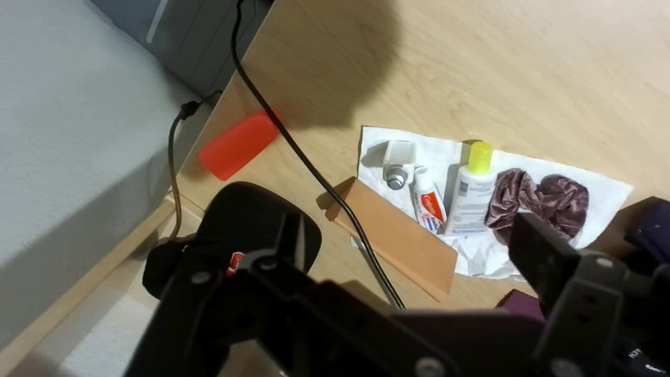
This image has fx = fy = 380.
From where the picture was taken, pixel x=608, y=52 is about 34.1 centimetres away.
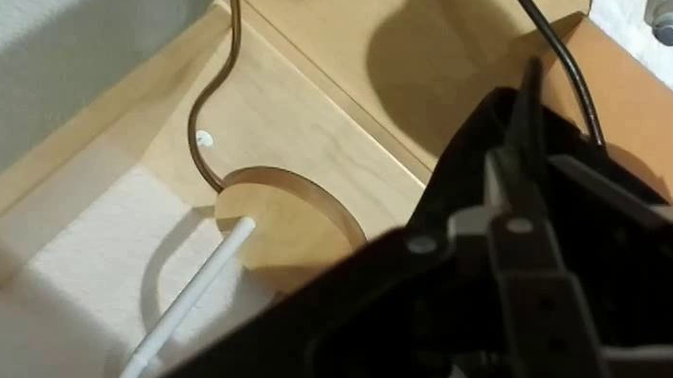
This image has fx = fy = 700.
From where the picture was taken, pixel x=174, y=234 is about 69.8 centimetres away.
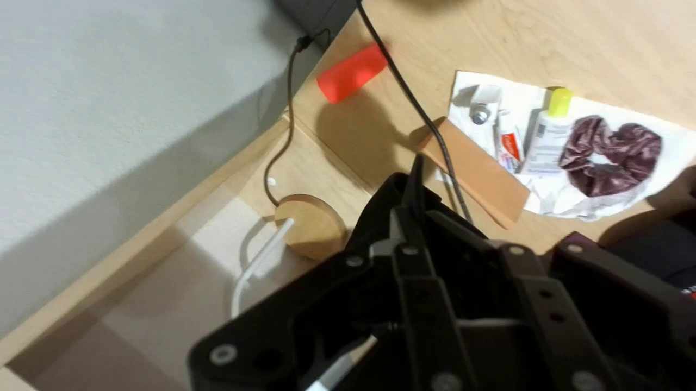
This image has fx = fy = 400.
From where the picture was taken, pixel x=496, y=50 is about 47.6 centimetres away.
